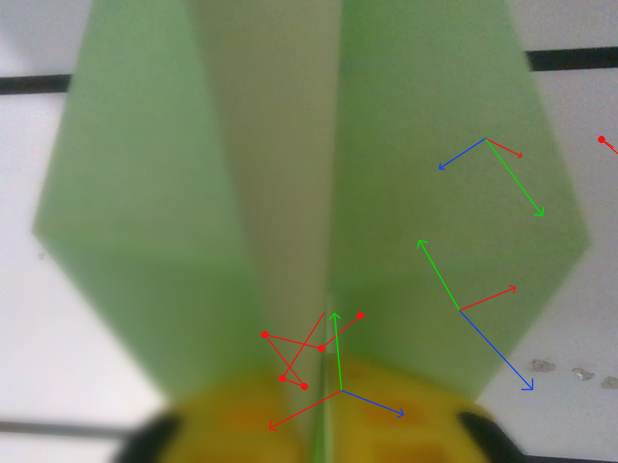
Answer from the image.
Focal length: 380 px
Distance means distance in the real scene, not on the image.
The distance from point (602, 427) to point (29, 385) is 16.1 cm.
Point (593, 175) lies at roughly 8.2 cm from the camera.
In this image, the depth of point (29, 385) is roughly 11.4 cm.
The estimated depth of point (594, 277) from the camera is 8.7 cm.
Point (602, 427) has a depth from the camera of 9.7 cm.
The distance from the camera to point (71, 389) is 11.3 cm.
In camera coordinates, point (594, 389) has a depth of 9.4 cm.
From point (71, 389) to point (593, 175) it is 14.8 cm.
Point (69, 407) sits 11.5 cm from the camera.
